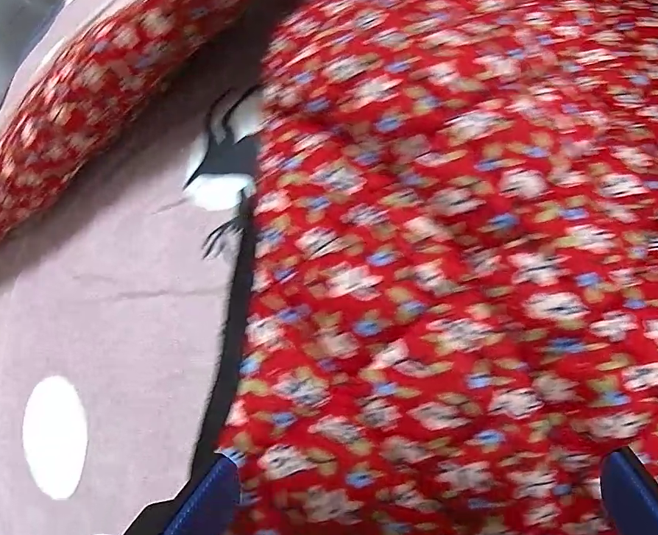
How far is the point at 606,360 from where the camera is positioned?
126mm

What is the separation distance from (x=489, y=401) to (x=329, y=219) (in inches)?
3.48

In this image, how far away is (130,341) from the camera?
190 millimetres

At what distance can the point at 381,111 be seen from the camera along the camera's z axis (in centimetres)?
17.8

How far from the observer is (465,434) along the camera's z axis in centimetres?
13.3

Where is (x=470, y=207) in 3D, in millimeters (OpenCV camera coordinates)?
(51, -23, 159)

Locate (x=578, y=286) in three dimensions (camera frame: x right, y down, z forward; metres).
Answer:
(0.084, 0.005, 0.138)

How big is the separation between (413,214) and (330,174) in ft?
0.127

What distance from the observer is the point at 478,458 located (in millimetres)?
129

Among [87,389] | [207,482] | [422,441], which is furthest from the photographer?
[87,389]

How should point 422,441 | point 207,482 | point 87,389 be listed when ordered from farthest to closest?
1. point 87,389
2. point 422,441
3. point 207,482

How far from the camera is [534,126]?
161 millimetres

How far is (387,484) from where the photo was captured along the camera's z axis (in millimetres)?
134

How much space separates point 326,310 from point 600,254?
0.101 metres

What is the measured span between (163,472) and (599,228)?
0.196m

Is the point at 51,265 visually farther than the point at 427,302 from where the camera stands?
Yes

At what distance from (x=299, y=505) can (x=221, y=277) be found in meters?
0.094

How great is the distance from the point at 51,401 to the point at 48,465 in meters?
0.034

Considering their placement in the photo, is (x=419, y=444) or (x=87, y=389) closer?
(x=419, y=444)

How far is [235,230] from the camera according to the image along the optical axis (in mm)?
191

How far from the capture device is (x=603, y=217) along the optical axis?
0.475 feet

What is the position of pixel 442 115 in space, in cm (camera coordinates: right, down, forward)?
(4.3, -6.2, 17.0)

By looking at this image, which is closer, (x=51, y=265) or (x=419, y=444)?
(x=419, y=444)
